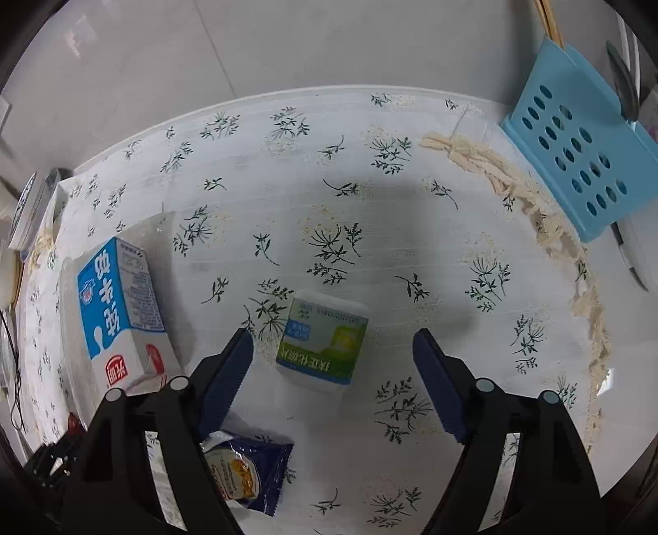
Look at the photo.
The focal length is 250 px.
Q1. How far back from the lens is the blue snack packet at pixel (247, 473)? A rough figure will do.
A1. Approximately 12 cm.

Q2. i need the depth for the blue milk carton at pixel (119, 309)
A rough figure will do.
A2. 12 cm, roughly.

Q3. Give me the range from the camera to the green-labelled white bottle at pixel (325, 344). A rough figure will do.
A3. Roughly 12 cm from the viewpoint.

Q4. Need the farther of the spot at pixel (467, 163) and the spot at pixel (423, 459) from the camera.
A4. That's the spot at pixel (467, 163).

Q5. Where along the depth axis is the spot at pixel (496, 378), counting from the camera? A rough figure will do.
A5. Maybe 14 cm.

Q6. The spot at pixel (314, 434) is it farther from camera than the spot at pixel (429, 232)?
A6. No.

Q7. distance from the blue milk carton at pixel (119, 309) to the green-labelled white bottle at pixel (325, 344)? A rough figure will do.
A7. About 14 cm.

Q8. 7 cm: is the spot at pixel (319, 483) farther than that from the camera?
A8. Yes.

